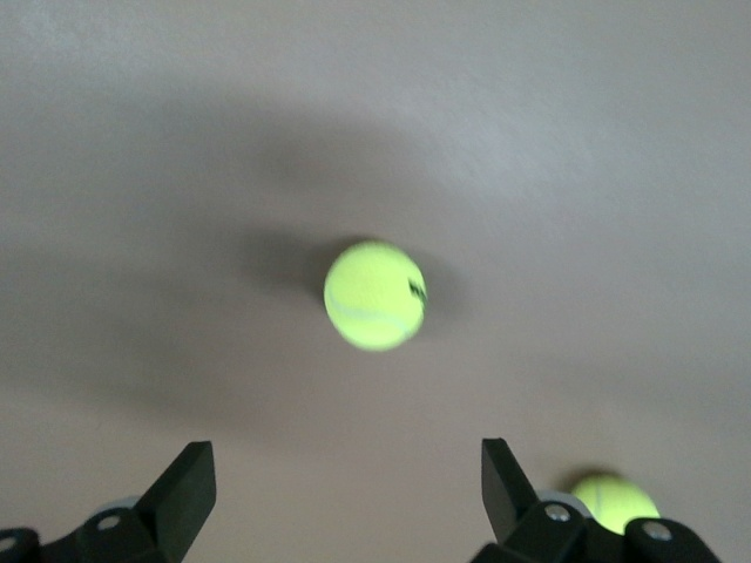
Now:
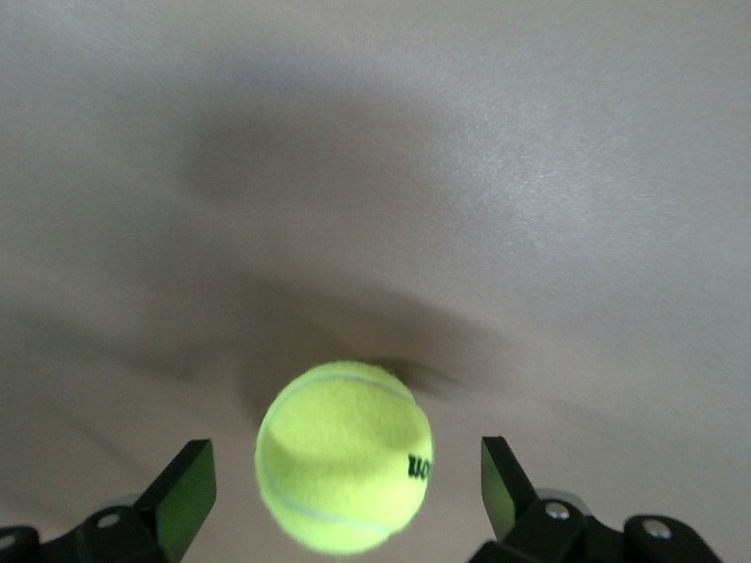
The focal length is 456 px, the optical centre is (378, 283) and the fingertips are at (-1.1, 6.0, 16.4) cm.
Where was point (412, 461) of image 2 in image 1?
[413, 282]
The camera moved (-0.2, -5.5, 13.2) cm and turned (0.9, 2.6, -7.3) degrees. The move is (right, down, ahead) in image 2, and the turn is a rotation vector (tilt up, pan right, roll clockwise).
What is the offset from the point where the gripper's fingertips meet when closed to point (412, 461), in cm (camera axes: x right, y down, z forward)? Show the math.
In image 1: (413, 282)
Lens distortion: small
With the camera's turn undone = (413, 282) rotated by (-0.9, -2.6, 7.3) degrees = (392, 292)
Shift in y = 292 - 461 = -169 px
Pixels from centre = 292 - 283 = 9 px
Depth = (focal length · move down - pixels from centre · move ahead) / shift = (456 · (-5.5) - 9 · 13.2) / (-169) = (-2508 - 118.8) / (-169) = -2626.8 / (-169) = 15.5 cm
Right of the camera = (x - centre x) · depth / focal length = (412 - 378) · 15.5 / 456 = 1.2 cm
Down from the camera = (y - centre y) · depth / focal length = (461 - 283) · 15.5 / 456 = 6.1 cm
Offset = (right, down, depth) - fingertips = (1.2, 6.1, 15.5) - (-1.1, 6.0, 16.4) = (2.3, 0.1, -0.9) cm
Between the fingers? maybe
